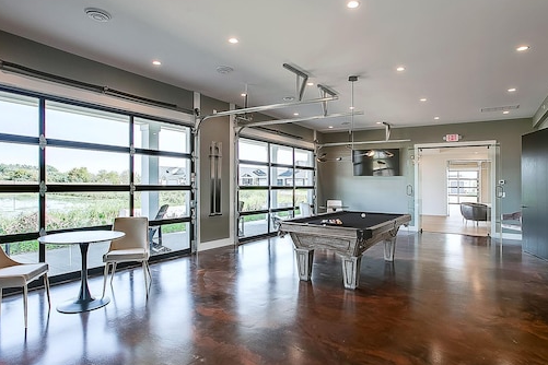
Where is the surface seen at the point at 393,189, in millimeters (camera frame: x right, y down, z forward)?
(3864, 228, 10622)

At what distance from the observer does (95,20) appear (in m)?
3.83

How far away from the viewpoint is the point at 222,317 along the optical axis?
3.54m

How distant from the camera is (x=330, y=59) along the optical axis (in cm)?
478

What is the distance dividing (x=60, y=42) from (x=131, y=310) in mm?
3496

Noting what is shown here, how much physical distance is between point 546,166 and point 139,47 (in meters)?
7.12

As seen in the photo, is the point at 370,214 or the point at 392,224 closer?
the point at 392,224

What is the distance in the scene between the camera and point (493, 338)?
9.68 feet

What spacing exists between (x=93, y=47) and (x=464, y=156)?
553 inches

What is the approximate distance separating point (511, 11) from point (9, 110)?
600 cm

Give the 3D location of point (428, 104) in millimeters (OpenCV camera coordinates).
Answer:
(3471, -1757, 7338)

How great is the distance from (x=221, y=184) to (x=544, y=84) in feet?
21.0

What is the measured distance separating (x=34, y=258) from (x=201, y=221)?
2831 millimetres

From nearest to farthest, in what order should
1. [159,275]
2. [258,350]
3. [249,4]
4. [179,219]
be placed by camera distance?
[258,350] → [249,4] → [159,275] → [179,219]

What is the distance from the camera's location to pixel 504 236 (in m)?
8.69

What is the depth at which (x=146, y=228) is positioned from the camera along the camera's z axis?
16.0 ft

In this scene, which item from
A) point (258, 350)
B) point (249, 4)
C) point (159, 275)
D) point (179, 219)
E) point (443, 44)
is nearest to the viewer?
point (258, 350)

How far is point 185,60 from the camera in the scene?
5.01m

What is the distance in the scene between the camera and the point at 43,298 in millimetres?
4231

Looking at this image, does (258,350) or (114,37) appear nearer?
(258,350)

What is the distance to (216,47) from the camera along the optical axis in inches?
177

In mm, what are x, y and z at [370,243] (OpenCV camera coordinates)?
(1381, 866, 4717)

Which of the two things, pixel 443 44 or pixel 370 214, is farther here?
pixel 370 214
